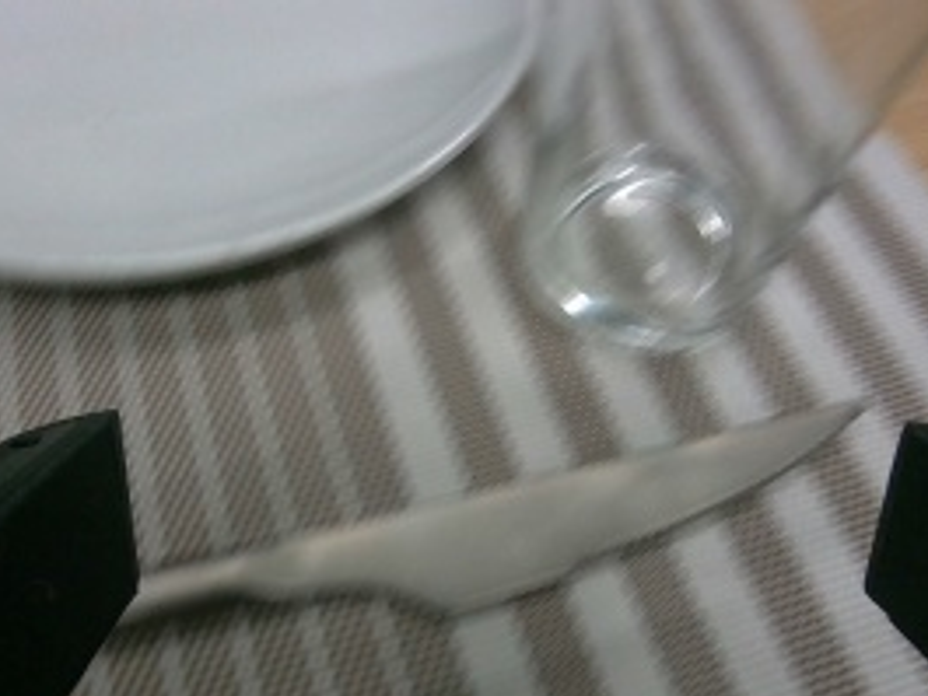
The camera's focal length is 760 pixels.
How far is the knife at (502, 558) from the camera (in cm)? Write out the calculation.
Physical size ≈ 2.0 cm
Endpoints: (486, 493), (512, 595)
Size in the image = √((512 - 486)² + (595 - 493)²) = 105 px
Distance = focal length · physical size / size in the image = 760 · 2.0 / 105 = 14.5 cm
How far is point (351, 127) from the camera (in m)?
0.192
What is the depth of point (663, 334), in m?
0.163
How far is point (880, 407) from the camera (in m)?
0.163
